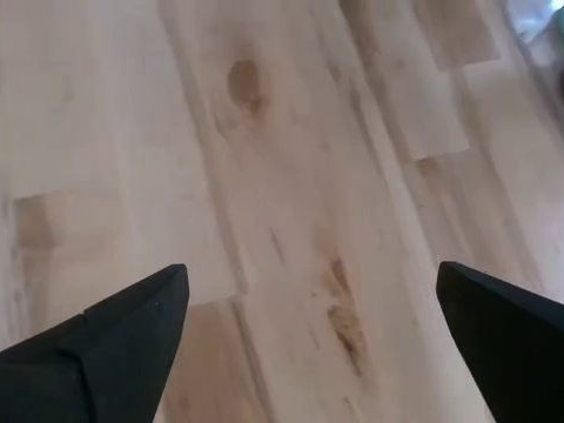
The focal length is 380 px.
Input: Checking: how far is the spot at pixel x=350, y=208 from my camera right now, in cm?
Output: 18.2 cm
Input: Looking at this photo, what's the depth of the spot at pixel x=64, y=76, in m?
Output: 0.180 m
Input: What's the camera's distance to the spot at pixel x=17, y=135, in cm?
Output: 16.9 cm
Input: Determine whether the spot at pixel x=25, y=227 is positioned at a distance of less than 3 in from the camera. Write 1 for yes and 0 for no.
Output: 0
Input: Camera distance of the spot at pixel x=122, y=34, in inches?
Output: 7.5 in
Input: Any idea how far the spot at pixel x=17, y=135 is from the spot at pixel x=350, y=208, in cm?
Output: 15.6 cm
